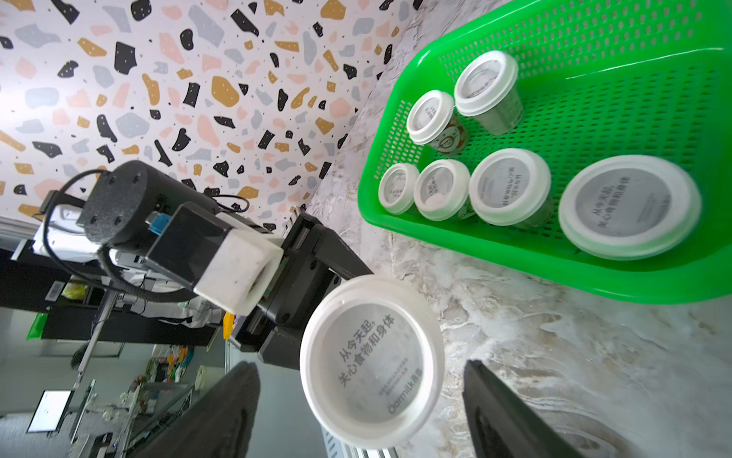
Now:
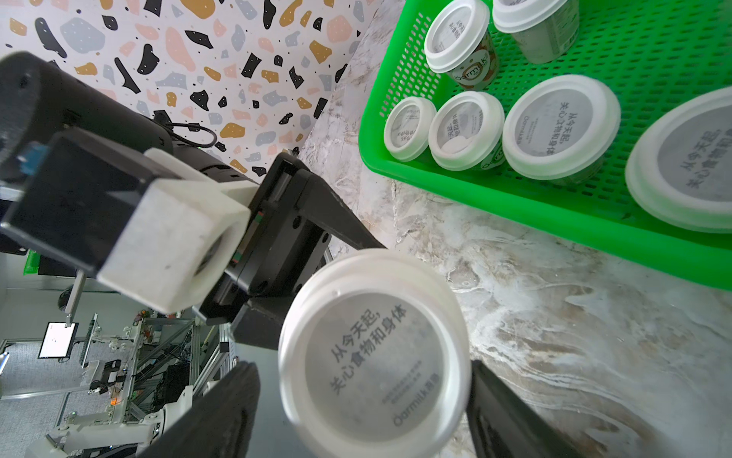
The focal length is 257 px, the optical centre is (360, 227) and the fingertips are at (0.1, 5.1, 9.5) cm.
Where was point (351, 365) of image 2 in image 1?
[354, 364]
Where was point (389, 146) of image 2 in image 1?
[383, 202]
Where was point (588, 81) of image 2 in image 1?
[523, 152]
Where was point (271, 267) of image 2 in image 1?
[293, 302]
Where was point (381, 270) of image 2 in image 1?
[375, 287]
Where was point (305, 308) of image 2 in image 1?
[320, 315]
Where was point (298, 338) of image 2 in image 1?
[314, 335]
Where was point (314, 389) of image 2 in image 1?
[327, 382]
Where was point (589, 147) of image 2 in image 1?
[531, 199]
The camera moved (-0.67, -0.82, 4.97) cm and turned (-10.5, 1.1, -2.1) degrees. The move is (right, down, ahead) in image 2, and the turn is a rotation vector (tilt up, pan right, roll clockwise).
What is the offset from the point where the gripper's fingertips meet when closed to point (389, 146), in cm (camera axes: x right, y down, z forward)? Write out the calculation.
Same point in image 1: (383, 202)
Lens distortion: small
Corrected for the turn = (383, 202) rotated by (10.5, -1.1, 2.1) degrees = (381, 154)
Disparity in x = 381 - 389 = -8 px, too small to triangulate
Estimated depth ~ 31.6 cm
Right of the camera ~ 3.6 cm
Down from the camera ~ -9.2 cm
From the fingertips = (right, down, depth) - fingertips = (3.6, -9.2, 31.6) - (0.1, 5.1, 9.5) = (3.5, -14.3, 22.1) cm
Would closing now pinch that exact spot? no
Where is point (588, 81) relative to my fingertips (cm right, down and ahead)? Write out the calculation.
Same point in image 1: (523, 152)
Lens distortion: small
Corrected for the turn = (523, 152) rotated by (10.5, -1.1, 2.1) degrees = (531, 105)
Disparity in x = 531 - 588 = -57 px
Pixels from centre = 531 - 360 = 171 px
Depth = (focal length * move right - pixels from centre * move ahead) / disparity = (257 * (-0.67) - 171 * 4.97) / (-57) = (-172.19 - 849.87) / (-57) = -1022.06 / (-57) = 17.9 cm
Right of the camera ~ 15.9 cm
Down from the camera ~ -9.5 cm
From the fingertips = (right, down, depth) - fingertips = (15.9, -9.5, 17.9) - (0.1, 5.1, 9.5) = (15.8, -14.6, 8.4) cm
Would closing now pinch that exact spot? no
